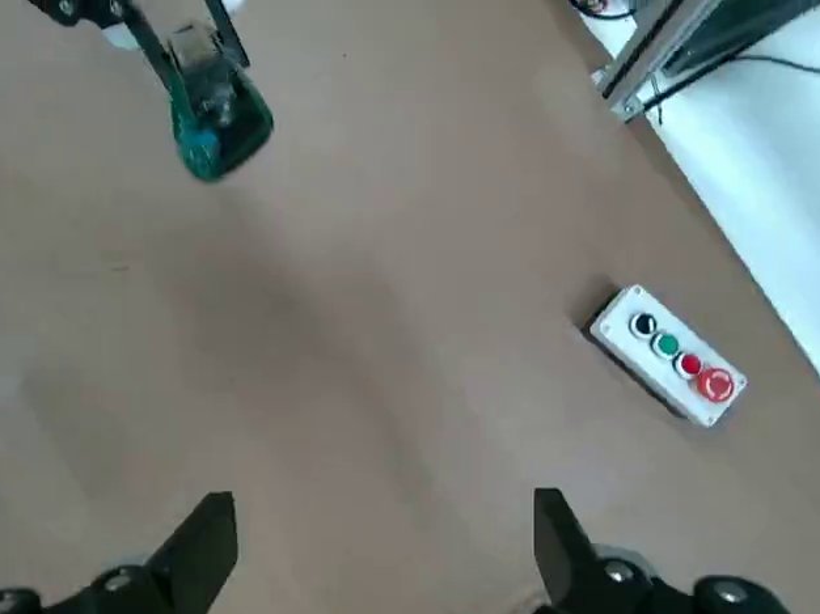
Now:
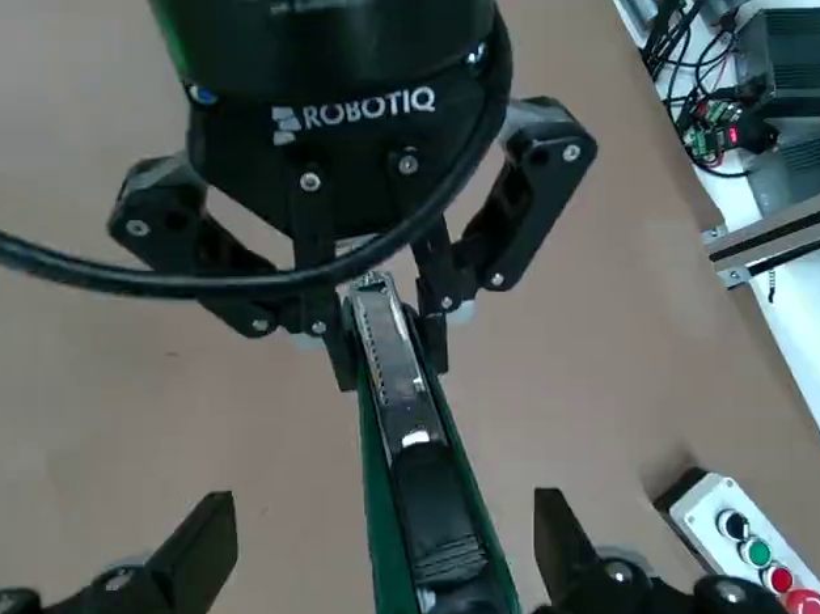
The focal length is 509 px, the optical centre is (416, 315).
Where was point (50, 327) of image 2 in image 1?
out of view
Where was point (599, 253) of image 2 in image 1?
[497, 109]
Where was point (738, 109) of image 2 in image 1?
out of view
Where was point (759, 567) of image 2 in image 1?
[669, 357]
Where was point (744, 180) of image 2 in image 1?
[630, 18]
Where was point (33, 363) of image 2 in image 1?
out of view
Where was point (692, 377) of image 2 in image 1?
[601, 210]
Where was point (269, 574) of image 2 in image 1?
[238, 447]
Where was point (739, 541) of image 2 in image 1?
[649, 337]
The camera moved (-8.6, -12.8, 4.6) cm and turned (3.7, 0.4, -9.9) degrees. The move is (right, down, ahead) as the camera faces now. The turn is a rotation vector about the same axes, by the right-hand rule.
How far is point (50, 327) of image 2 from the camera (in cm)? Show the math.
Same point in image 1: out of view, so can't triangulate
Estimated depth ≈ 59.0 cm
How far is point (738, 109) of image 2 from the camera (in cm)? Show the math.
Same point in image 1: out of view, so can't triangulate
Estimated depth ≈ 65.3 cm
